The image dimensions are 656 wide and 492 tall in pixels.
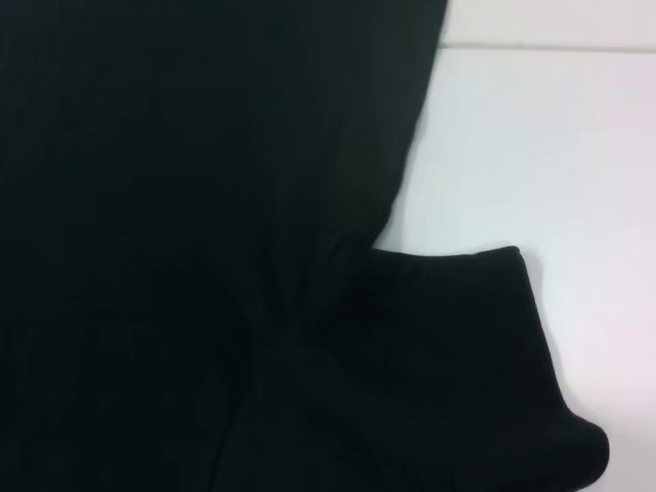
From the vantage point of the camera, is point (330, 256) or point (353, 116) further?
point (353, 116)

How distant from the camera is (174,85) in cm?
37.9

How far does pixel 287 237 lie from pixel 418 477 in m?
0.13

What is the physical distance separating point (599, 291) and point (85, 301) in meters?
0.24

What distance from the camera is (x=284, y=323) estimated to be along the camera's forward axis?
283 millimetres

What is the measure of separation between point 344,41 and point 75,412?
0.24 meters

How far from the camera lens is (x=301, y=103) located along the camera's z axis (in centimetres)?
34.9

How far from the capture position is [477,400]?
0.25 m

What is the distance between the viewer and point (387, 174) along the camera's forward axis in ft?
1.02

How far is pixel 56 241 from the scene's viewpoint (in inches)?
13.43

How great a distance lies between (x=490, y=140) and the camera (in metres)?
0.31

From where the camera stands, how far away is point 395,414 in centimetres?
25.0

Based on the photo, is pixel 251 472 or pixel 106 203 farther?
pixel 106 203

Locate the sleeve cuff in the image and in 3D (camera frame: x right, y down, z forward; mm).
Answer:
(492, 350), at (65, 42, 255)

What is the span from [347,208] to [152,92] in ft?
0.52

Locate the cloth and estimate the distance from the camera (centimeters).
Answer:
[206, 205], 32.8 centimeters

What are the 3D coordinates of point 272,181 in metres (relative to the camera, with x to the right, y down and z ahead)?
(-0.033, -0.035, 0.326)

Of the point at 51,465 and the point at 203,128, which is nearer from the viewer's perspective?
the point at 51,465

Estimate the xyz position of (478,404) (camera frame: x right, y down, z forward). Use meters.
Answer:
(0.057, 0.062, 0.246)
